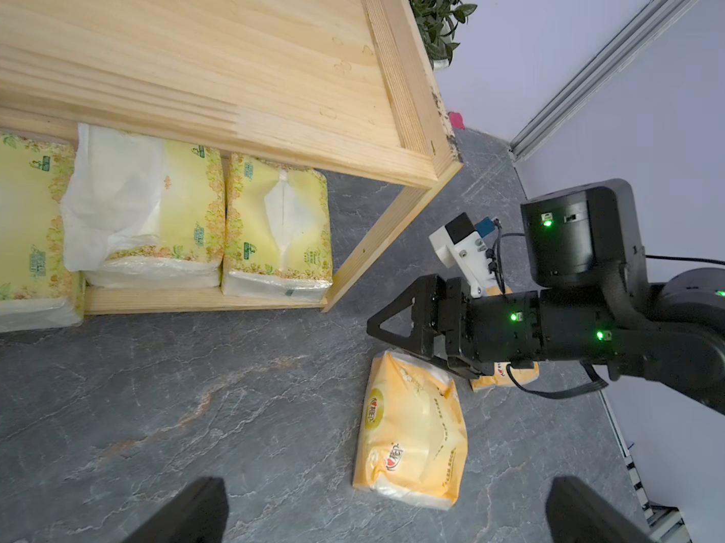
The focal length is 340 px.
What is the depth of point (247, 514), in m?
0.283
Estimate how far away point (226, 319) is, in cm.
33.1
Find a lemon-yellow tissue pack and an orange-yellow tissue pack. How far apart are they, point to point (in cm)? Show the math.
Lemon-yellow tissue pack: at (279, 240), depth ~ 31.1 cm
Orange-yellow tissue pack: at (412, 452), depth ~ 31.3 cm
Gap in the image plane ~ 21.7 cm
Depth gap = 31.3 - 31.1 = 0.2 cm
Total distance = sqrt(gap in the image plane**2 + depth gap**2) = sqrt(21.7**2 + 0.2**2) = 21.7 cm
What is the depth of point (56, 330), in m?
0.267
